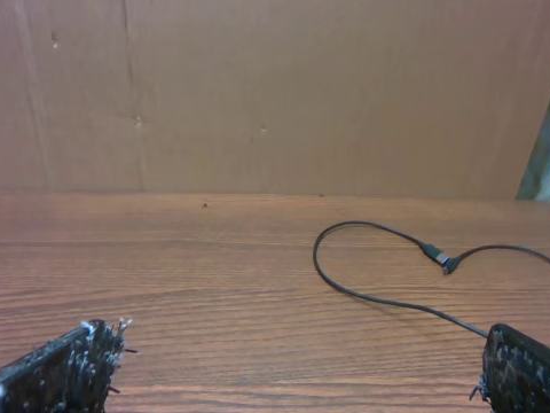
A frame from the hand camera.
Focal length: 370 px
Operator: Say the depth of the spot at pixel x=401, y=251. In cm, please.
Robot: approximately 48.2 centimetres
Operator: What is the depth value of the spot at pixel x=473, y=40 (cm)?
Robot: approximately 54.7 centimetres
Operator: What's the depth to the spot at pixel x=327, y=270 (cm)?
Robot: approximately 44.4 centimetres
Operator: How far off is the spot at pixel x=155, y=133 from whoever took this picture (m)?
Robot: approximately 0.597 metres
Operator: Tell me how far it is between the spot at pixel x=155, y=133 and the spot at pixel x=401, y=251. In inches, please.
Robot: approximately 16.2 inches
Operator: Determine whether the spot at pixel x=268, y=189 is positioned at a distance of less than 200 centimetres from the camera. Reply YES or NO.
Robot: YES
